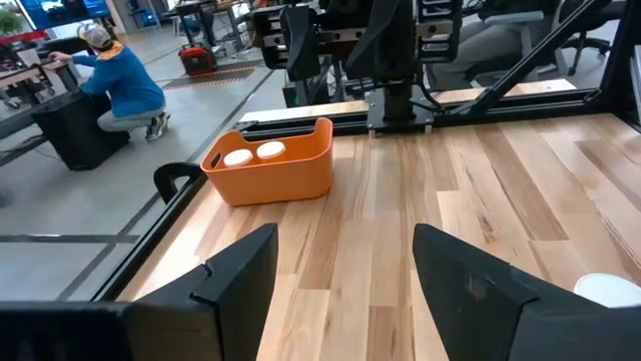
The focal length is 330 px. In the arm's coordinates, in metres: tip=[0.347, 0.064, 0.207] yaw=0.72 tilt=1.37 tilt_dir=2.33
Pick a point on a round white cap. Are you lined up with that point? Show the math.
Round white cap: pixel (272, 148)
Where the gripper would land if it went straight down: below the picture
Offset right in the picture ≈ -0.120 m
Offset up in the picture ≈ 0.400 m
Picture right, in the arm's axes = (cos(yaw), sin(yaw)) = (cos(0.72), sin(0.72)) = (0.752, 0.659)
Picture up, in the arm's axes = (-sin(yaw), cos(yaw)) = (-0.659, 0.752)
Move = offset right × picture right + offset up × picture up = -0.120 × (0.752, 0.659) + 0.400 × (-0.659, 0.752) = (-0.354, 0.222) m
Target = tip + move = (0.347, 0.064) + (-0.354, 0.222) = (-0.007, 0.286) m
Length of the move = √((-0.354)² + 0.222²) = 0.418 m
Lined up (within 0.02 m)? 0.418 ≥ 0.02, so no
